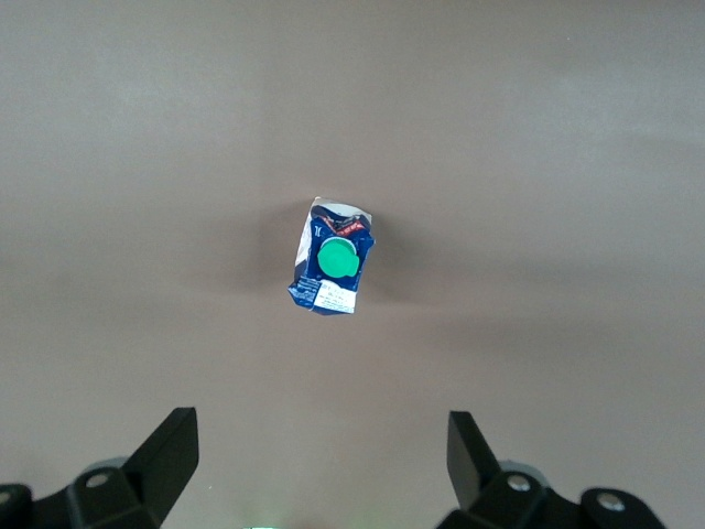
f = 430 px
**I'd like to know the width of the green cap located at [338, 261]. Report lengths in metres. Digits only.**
0.033

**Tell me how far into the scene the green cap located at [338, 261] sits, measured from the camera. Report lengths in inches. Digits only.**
14.2

